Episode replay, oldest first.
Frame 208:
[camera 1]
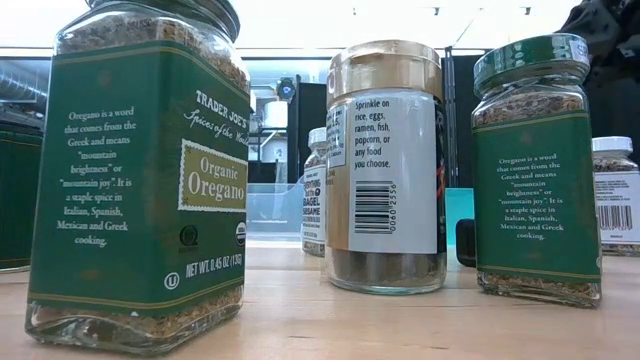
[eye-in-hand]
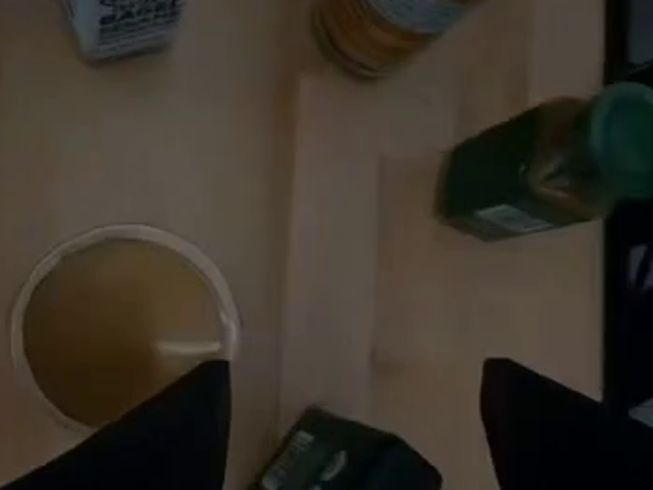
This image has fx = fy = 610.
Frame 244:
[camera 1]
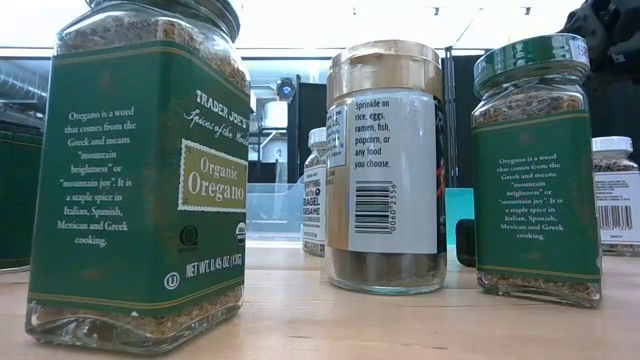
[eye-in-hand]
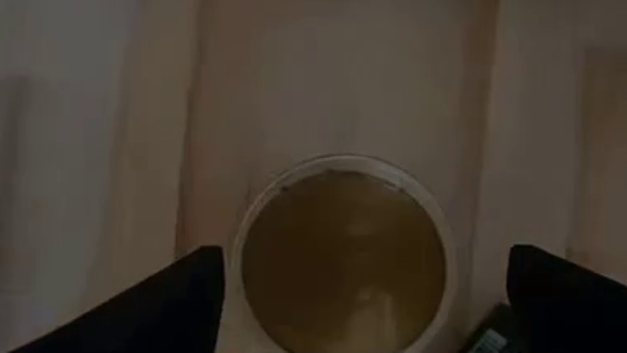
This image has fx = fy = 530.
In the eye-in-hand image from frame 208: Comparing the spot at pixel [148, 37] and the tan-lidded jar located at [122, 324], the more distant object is the spot at pixel [148, 37].
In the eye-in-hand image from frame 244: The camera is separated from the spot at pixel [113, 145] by 24 cm.
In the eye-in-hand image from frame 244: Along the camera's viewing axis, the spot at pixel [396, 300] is 14 cm out.
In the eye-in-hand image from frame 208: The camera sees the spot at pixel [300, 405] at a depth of 29 cm.
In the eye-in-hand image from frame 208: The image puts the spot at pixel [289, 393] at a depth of 29 cm.
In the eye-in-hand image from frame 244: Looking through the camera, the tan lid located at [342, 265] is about 14 cm away.
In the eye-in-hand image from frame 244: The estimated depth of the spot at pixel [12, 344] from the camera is 24 cm.
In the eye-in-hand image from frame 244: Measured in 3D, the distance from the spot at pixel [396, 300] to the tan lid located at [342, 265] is 2 cm.
